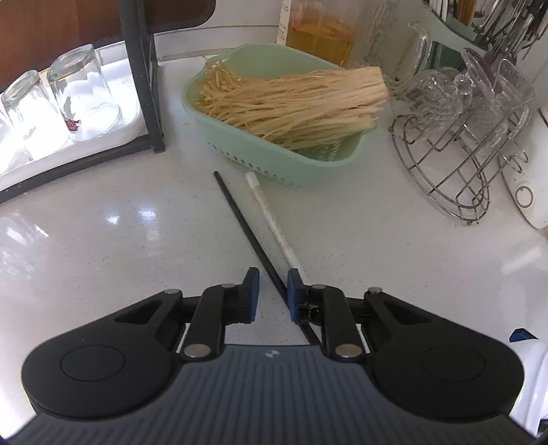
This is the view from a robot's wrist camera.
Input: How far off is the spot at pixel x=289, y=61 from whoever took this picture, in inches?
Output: Approx. 8.3in
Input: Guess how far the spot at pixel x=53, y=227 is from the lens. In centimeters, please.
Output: Approx. 15.8cm
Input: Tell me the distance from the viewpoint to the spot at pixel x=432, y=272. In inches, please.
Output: Approx. 7.7in
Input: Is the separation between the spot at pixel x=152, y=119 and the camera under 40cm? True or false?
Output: True
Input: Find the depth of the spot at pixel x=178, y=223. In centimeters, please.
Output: Approx. 18.2cm
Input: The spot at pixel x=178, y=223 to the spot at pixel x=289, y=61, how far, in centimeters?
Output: Approx. 17.7cm
